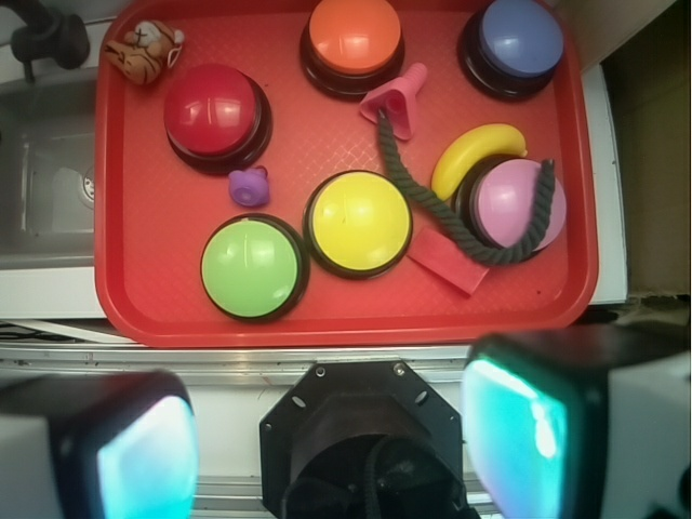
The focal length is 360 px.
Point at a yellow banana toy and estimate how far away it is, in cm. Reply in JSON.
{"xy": [476, 151], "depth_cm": 26.9}
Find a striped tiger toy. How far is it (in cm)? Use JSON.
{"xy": [143, 49], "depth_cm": 26.7}
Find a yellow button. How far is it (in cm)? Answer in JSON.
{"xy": [358, 222], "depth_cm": 25.7}
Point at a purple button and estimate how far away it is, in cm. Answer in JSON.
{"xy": [515, 42], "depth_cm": 26.8}
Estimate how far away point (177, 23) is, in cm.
29.3
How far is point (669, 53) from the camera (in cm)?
23.2
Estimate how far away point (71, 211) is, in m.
0.30
